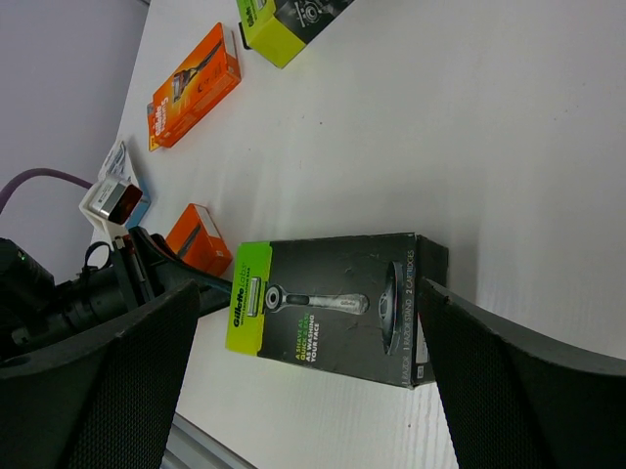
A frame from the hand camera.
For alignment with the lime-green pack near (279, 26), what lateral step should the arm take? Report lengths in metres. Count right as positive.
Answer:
-0.030
